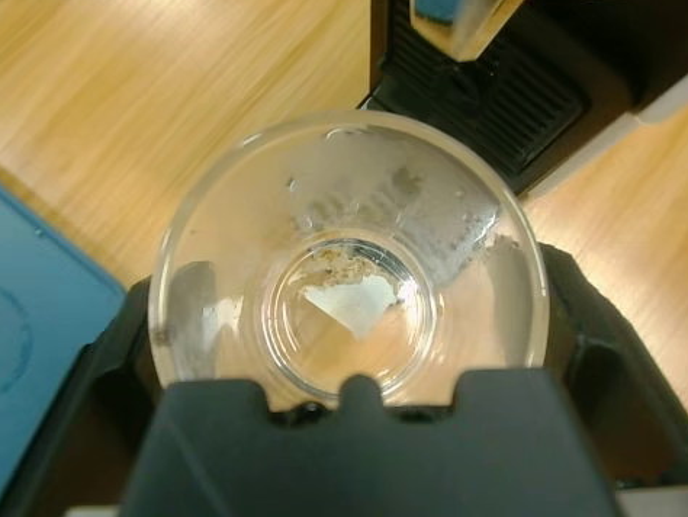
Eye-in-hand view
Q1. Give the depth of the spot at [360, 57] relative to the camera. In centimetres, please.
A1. roughly 24.4 centimetres

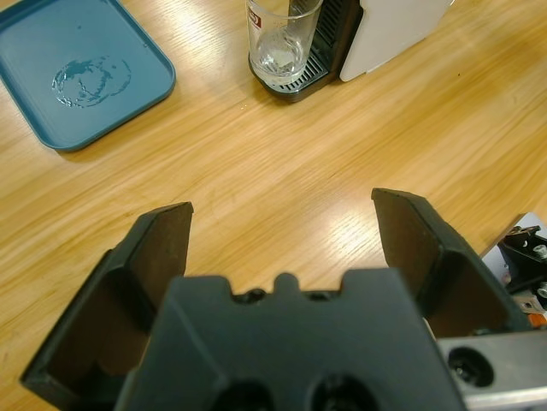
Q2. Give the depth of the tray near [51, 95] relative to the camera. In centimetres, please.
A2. roughly 29.1 centimetres

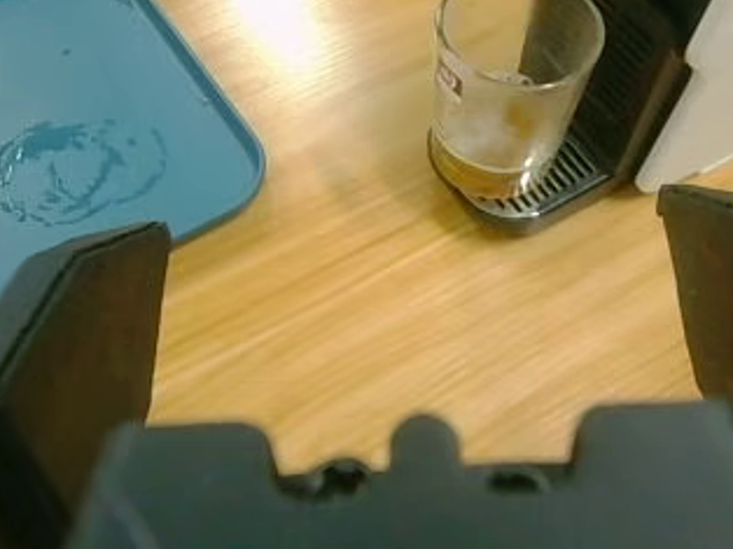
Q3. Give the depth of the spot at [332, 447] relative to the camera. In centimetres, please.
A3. roughly 31.4 centimetres

